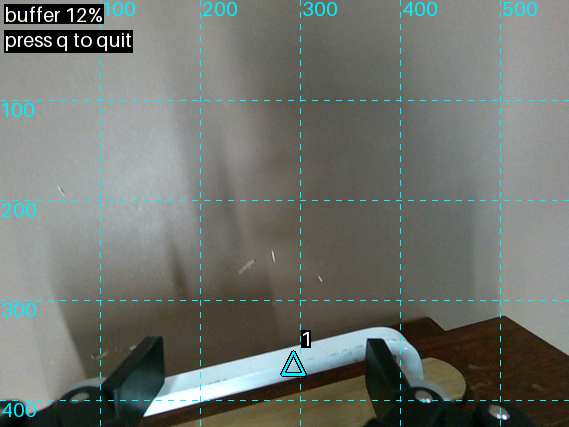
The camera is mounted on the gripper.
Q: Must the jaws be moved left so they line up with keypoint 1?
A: no
